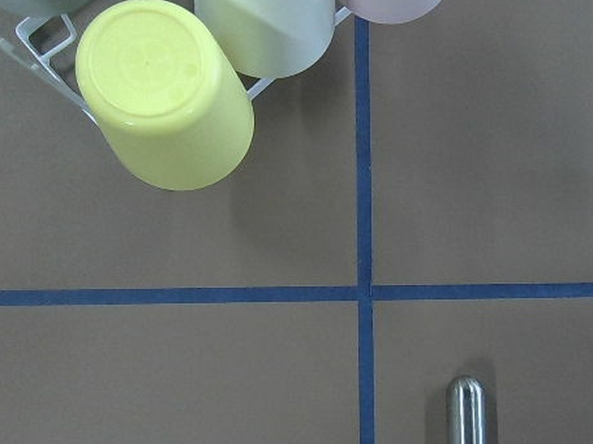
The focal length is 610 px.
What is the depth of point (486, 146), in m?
0.411
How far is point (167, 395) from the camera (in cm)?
38.9
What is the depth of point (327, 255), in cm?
40.0
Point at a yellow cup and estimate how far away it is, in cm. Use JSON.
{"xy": [160, 89], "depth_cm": 24.3}
